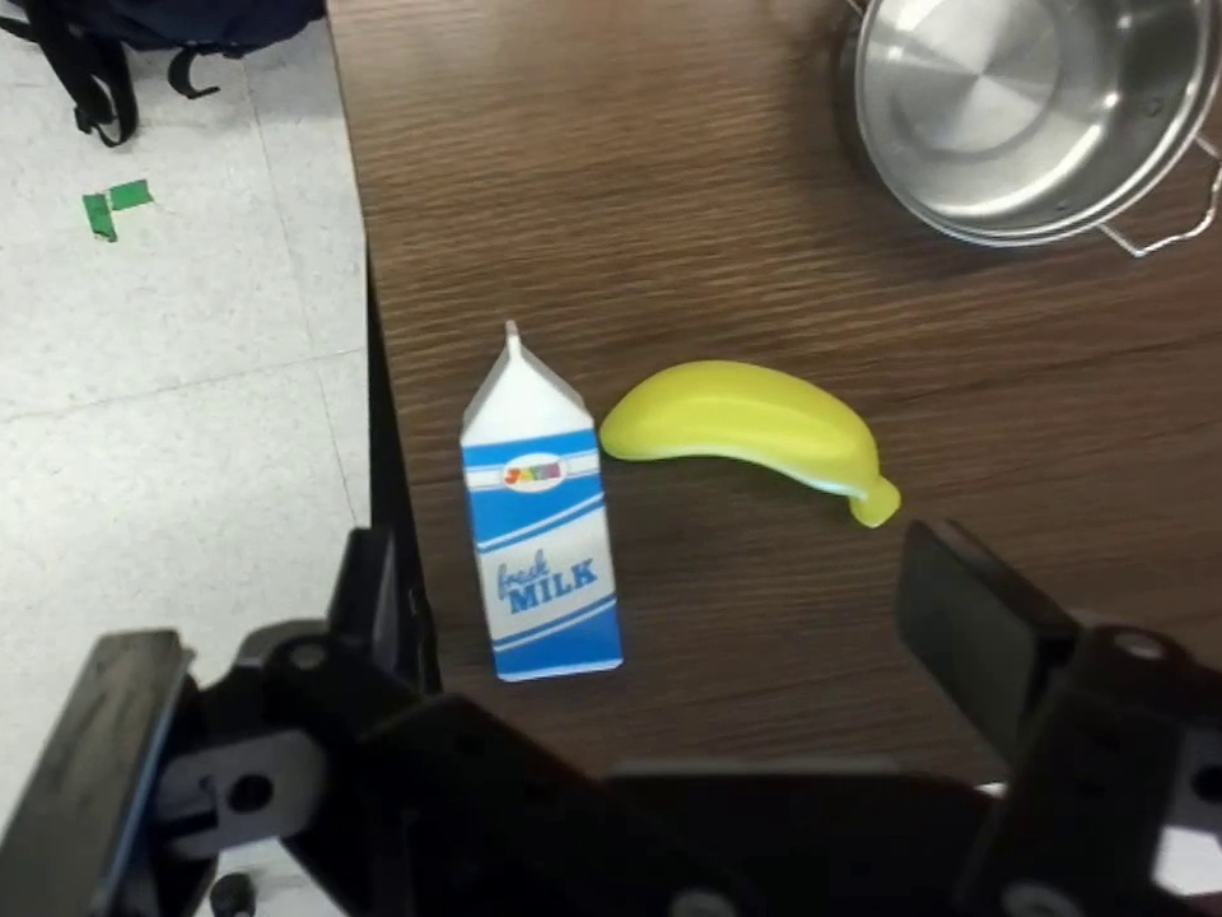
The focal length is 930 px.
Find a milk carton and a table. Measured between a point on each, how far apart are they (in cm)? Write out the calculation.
Milk carton: pixel (545, 548), depth: about 27.5 cm
Table: pixel (584, 191), depth: about 29.7 cm
Offset in the image plane: about 11.2 cm
Depth offset = 29.7 - 27.5 = 2.2 cm
Total distance = sqrt(offset in the image plane^2 + depth offset^2) = sqrt(11.2^2 + 2.2^2) = 11.4 cm
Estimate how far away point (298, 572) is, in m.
1.099
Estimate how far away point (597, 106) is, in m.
0.291
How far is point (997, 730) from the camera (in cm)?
13.3
